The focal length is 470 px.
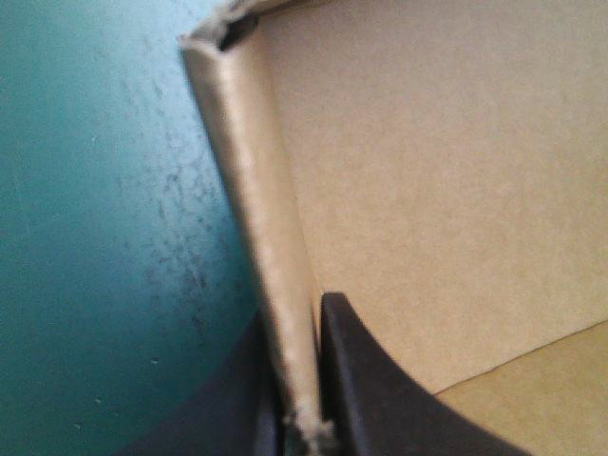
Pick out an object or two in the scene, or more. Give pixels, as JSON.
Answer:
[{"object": "tray floor", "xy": [446, 190]}]

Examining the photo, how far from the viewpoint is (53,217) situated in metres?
0.243

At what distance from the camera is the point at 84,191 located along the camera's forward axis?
24.8cm

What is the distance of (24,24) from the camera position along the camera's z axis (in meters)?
0.264

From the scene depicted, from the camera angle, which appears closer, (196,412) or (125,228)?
(196,412)

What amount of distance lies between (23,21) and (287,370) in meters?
0.268

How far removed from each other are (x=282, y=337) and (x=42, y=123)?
8.67 inches

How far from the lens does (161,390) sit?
233 millimetres

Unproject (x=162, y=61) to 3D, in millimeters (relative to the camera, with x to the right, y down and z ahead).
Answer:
(-79, -83, 272)

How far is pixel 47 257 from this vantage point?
0.238m

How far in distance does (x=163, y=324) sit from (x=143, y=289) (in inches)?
0.82

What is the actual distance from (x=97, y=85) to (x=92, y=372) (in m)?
0.152

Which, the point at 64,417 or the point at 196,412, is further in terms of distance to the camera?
the point at 64,417

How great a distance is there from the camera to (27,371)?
225mm

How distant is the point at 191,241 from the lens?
0.825 feet

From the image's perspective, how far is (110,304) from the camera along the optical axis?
0.782ft

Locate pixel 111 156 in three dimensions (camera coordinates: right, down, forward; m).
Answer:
(-0.102, -0.026, 0.255)

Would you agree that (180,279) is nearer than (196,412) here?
No
